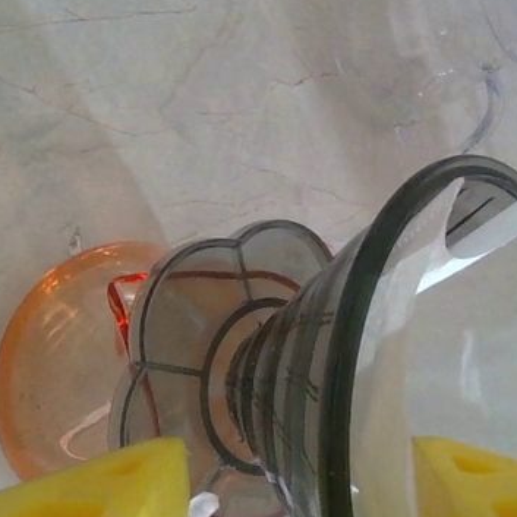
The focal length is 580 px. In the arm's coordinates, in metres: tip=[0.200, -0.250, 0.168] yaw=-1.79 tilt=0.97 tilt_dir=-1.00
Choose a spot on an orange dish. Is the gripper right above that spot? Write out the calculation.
Orange dish: at (51, 365)
Where the gripper would land: (296, 467)
Error right in the picture ≈ 0.023 m, ignoring height (the point only appears left of the landing spot because of the viewpoint)
Error up in the picture ≈ 0.013 m
Picture right, in the arm's axes = (cos(yaw), sin(yaw)) = (cos(-1.79), sin(-1.79)) = (-0.217, -0.976)
Picture up, in the arm's axes = (-sin(yaw), cos(yaw)) = (0.976, -0.217)
Move = error right × picture right + error up × picture up = 0.023 × (-0.217, -0.976) + 0.013 × (0.976, -0.217) = (0.008, -0.025) m
New position = tip + move = (0.200, -0.250) + (0.008, -0.025) = (0.208, -0.275) m
Length of the move = √(0.008² + (-0.025)²) = 0.026 m
Lined up (within 0.02 m)? 0.026 ≥ 0.02, so no
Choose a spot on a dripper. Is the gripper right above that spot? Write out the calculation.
Dripper: at (298, 336)
Where the gripper would land: (296, 467)
Error right in the picture ≈ 0.009 m
Error up in the picture ≈ 0.021 m
Picture right, in the arm's axes = (cos(yaw), sin(yaw)) = (cos(-1.79), sin(-1.79)) = (-0.217, -0.976)
Picture up, in the arm's axes = (-sin(yaw), cos(yaw)) = (0.976, -0.217)
Move = error right × picture right + error up × picture up = 0.009 × (-0.217, -0.976) + 0.021 × (0.976, -0.217) = (0.019, -0.013) m
New position = tip + move = (0.200, -0.250) + (0.019, -0.013) = (0.219, -0.263) m
Length of the move = √(0.019² + (-0.013)²) = 0.023 m
Lined up (within 0.02 m)? 0.023 ≥ 0.02, so no
